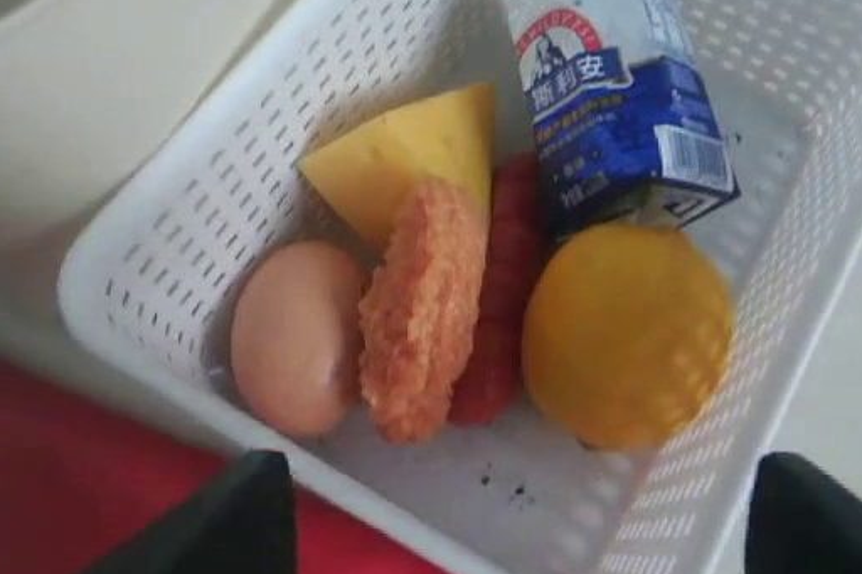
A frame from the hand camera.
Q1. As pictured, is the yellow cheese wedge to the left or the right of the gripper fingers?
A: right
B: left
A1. B: left

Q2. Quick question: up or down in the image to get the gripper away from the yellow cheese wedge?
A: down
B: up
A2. A: down

